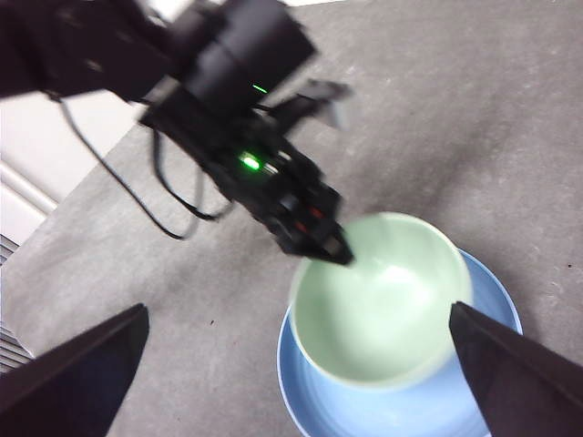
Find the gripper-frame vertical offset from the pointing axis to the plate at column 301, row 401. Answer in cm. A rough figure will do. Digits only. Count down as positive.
20
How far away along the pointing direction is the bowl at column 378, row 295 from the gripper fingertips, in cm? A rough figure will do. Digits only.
19
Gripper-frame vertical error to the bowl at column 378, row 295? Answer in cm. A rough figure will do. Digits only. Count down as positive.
11
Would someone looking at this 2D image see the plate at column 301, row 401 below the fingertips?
yes
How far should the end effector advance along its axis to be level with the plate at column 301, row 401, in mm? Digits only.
161
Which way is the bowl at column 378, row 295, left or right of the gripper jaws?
right
